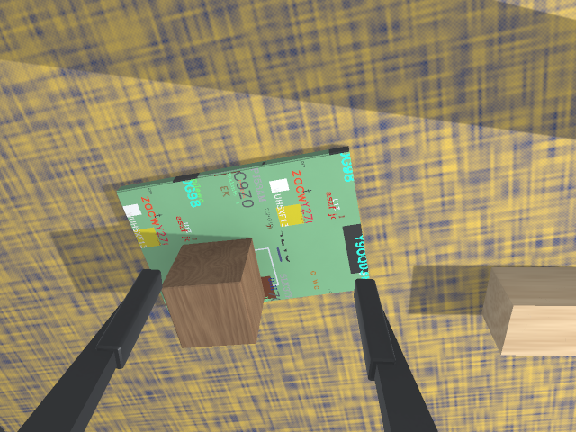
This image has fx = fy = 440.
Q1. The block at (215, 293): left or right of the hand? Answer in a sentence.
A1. I'd say left.

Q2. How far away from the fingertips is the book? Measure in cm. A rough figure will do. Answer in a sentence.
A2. The fingertips are 20 cm from the book.

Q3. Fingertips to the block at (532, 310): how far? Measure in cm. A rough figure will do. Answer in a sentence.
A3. The block at (532, 310) is 26 cm away.

